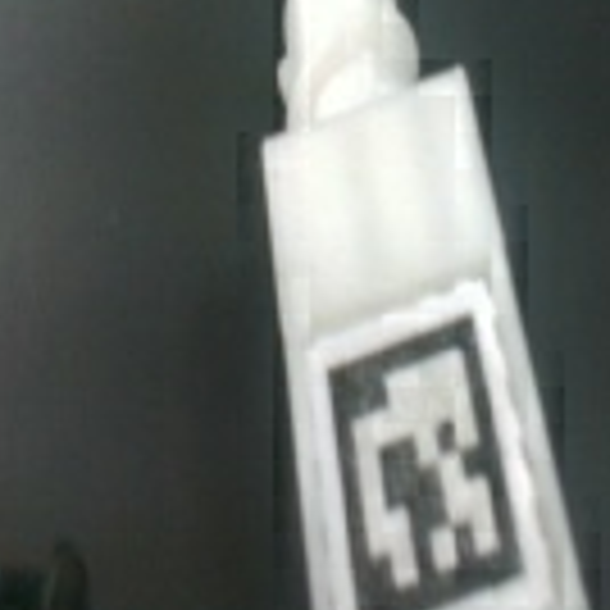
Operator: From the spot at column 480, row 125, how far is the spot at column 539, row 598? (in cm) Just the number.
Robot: 6.7
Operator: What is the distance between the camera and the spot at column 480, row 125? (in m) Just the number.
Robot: 0.134
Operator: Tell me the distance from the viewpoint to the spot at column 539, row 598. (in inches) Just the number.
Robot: 3.1
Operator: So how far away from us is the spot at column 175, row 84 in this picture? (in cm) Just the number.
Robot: 14.6
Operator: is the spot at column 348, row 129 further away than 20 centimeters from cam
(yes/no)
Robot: no
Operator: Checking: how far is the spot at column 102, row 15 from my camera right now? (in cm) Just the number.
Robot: 15.3
